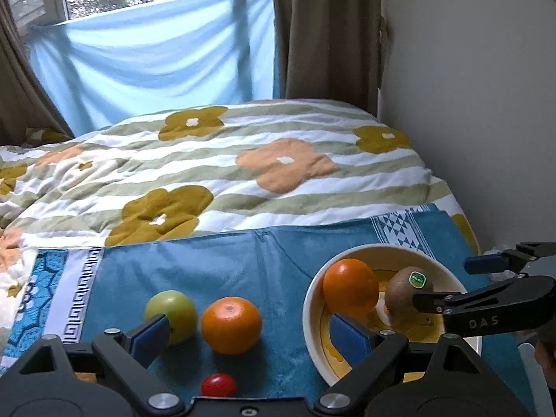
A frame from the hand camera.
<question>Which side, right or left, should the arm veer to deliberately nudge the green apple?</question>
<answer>Left</answer>
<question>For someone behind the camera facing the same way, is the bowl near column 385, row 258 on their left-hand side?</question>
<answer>No</answer>
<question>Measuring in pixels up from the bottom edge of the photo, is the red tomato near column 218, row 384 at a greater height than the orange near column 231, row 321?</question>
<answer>No</answer>
